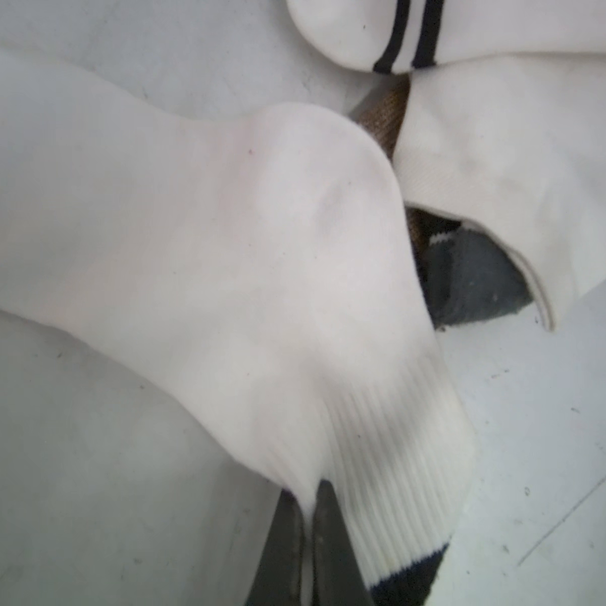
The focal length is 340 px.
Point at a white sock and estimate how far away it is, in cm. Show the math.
Pixel: (209, 247)
Endpoints: (120, 362), (294, 104)
Size in pixels = √((294 − 120)² + (362 − 104)²) = 311 px
Real size ≈ 9.5 cm
Distance = focal length × real size ÷ size in pixels = 340 × 9.5 ÷ 311 = 10.4 cm
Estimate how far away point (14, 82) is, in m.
0.106
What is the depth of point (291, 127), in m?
0.113
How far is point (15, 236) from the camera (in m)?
0.099
